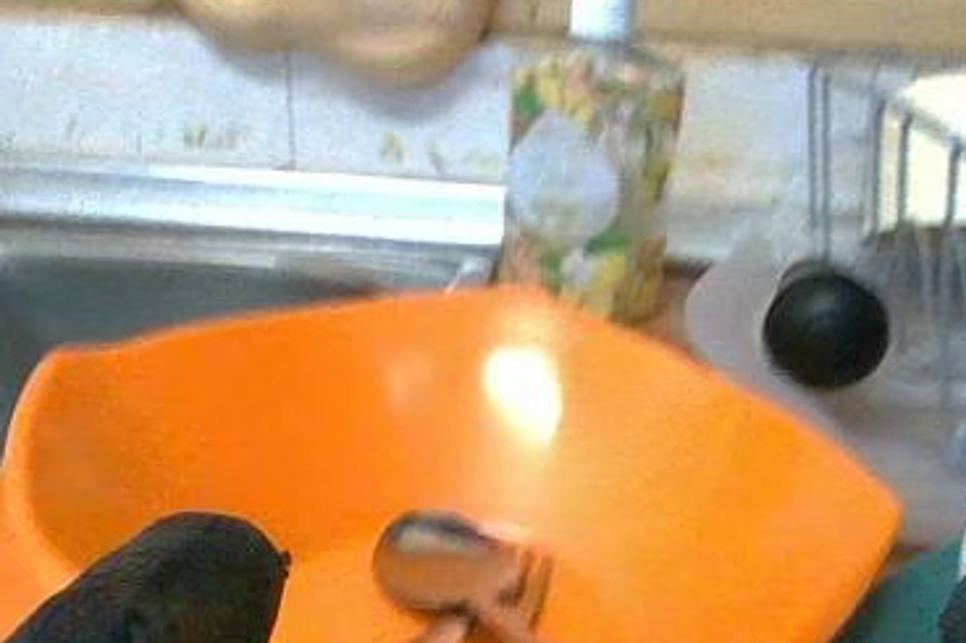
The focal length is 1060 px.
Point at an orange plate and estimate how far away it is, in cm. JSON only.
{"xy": [712, 531], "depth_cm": 26.6}
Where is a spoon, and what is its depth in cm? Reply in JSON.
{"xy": [439, 560], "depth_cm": 28.2}
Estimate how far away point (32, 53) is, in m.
0.607
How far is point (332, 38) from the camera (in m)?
0.570
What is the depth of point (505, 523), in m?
0.306
